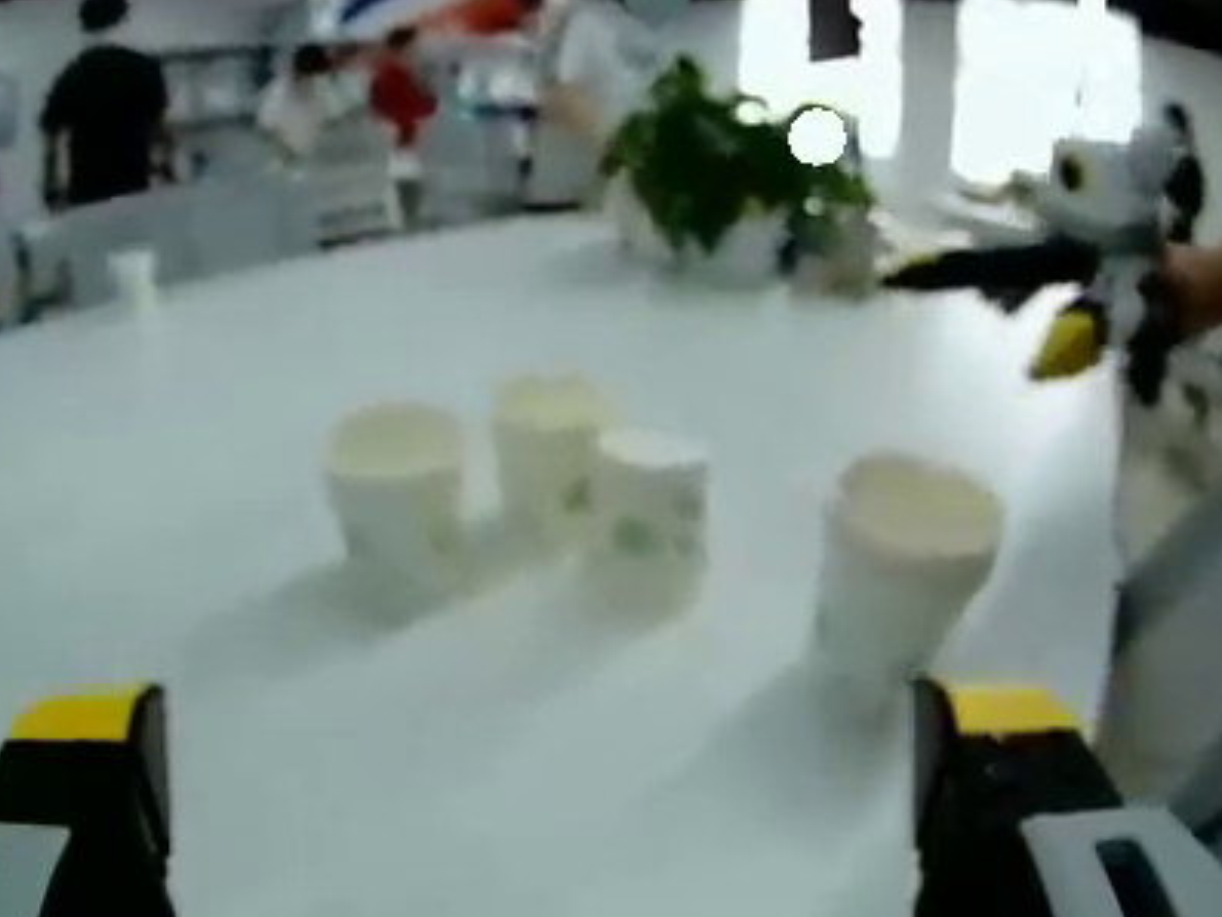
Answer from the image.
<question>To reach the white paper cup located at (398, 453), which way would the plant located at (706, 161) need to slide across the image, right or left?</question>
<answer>left</answer>
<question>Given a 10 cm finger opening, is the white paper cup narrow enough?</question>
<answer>yes</answer>
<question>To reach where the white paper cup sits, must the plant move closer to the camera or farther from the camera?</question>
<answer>closer</answer>
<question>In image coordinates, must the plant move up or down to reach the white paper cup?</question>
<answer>down</answer>
